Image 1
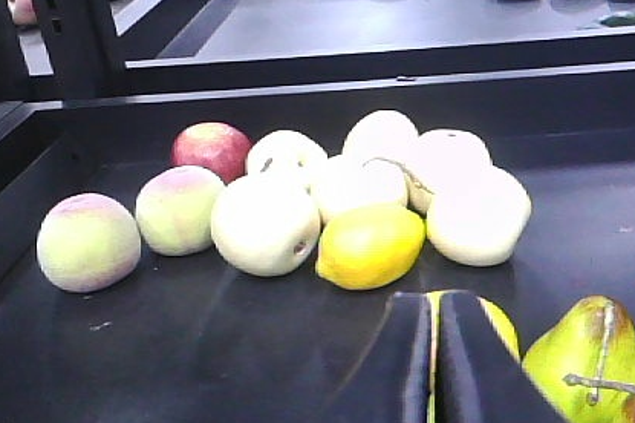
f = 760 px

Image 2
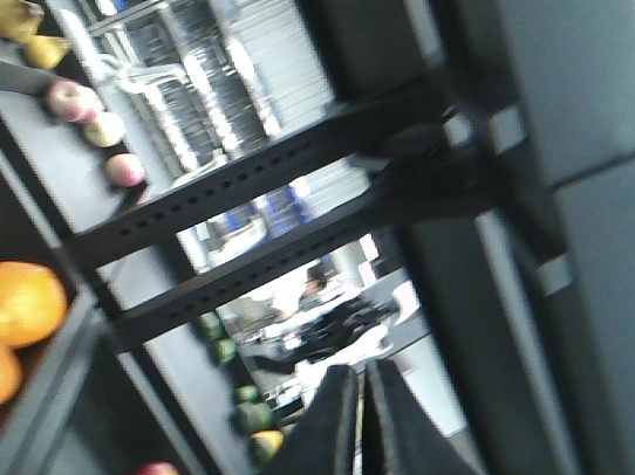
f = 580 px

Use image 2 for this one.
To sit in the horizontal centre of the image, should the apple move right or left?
right

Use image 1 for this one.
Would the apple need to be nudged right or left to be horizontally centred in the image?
right

